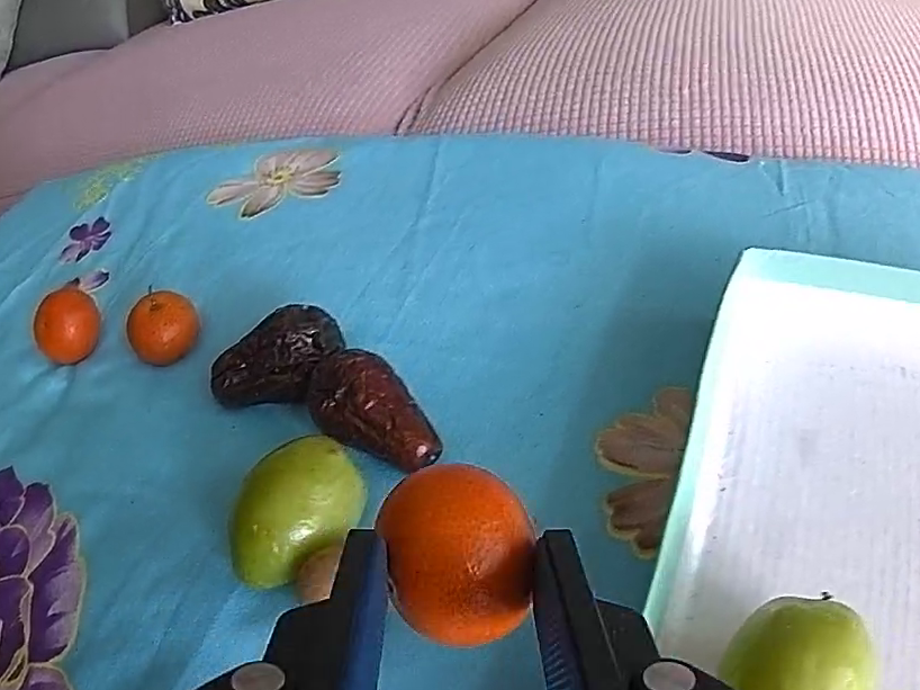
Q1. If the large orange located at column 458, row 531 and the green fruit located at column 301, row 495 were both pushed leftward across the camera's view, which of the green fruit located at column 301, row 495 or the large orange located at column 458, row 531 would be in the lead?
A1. The green fruit.

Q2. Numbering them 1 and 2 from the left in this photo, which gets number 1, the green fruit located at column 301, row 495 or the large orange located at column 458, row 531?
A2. The green fruit.

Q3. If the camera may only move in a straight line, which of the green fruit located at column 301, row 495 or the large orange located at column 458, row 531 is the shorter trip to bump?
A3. The large orange.

